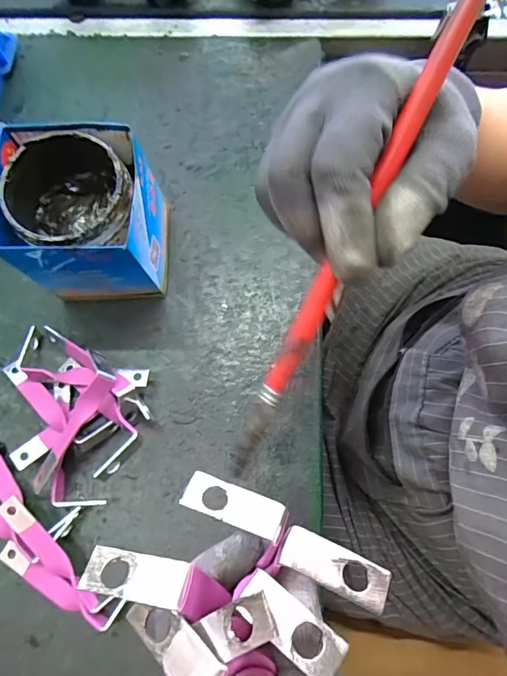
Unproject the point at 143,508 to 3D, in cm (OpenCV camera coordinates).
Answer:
(-8.4, 13.2, 33.8)

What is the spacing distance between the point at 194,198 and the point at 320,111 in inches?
10.06

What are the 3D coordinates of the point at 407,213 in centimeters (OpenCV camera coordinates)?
(6.2, -4.9, 17.3)

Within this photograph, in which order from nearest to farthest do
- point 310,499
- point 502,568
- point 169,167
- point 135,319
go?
point 502,568 → point 310,499 → point 135,319 → point 169,167

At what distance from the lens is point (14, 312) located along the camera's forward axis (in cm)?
38.9

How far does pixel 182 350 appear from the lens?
37.1 centimetres

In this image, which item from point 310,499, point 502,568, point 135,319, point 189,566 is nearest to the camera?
point 189,566

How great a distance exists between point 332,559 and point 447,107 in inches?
7.28

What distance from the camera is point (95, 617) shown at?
1.015 feet

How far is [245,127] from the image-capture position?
0.426m

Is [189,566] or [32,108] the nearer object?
[189,566]

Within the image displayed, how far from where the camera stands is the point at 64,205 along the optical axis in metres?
0.351

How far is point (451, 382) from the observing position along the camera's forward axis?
1.168 ft

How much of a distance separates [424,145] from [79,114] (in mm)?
369

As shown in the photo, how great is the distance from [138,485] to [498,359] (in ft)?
0.892

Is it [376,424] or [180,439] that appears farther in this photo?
[376,424]

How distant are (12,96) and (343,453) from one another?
0.496m

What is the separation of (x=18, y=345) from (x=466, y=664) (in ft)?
1.825

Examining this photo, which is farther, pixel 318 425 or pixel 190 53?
pixel 190 53

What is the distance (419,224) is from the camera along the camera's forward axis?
6.89 inches

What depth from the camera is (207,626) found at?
5.75 inches

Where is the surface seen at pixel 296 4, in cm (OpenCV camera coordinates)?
(4.5, -34.1, 45.9)

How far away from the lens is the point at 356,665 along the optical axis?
0.449m
